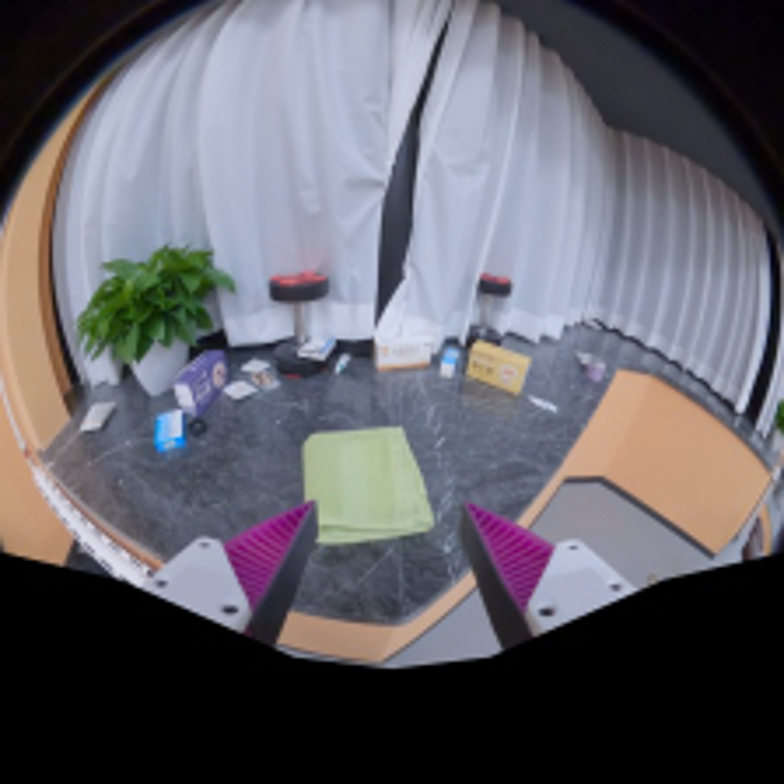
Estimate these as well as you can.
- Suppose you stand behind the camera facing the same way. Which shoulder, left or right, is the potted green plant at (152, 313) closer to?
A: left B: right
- A
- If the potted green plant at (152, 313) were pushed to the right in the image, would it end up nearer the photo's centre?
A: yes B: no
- A
